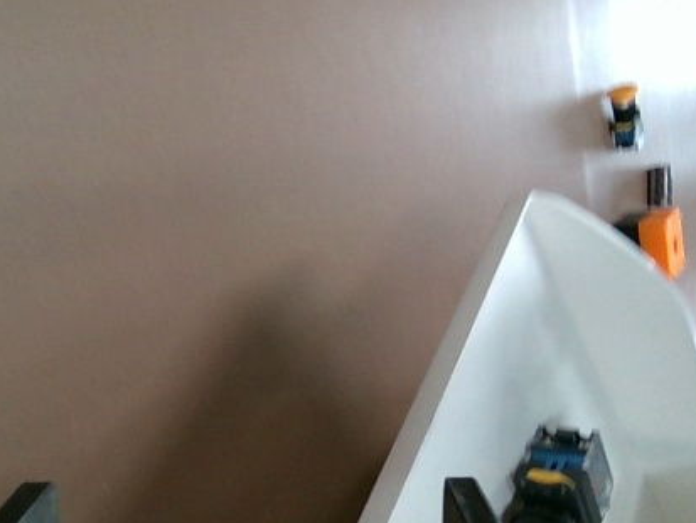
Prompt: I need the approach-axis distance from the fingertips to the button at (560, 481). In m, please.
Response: 0.14 meters

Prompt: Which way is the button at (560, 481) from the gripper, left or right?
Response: right

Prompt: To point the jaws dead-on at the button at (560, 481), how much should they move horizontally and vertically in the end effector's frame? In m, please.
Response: right 0.14 meters and down 0.06 meters

